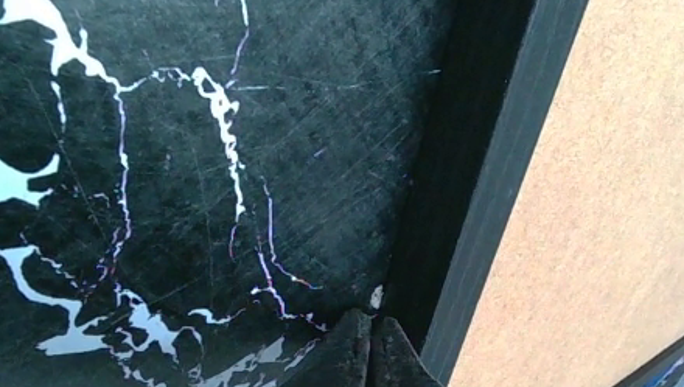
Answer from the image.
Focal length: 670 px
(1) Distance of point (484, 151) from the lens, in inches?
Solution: Close to 4.8 in.
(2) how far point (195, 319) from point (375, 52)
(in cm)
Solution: About 5.4 cm apart.
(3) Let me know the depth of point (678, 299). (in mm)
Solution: Estimated at 324 mm.
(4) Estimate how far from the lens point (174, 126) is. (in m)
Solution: Depth: 0.093 m.
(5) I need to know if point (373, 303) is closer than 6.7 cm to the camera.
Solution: No
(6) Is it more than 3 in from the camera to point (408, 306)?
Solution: Yes
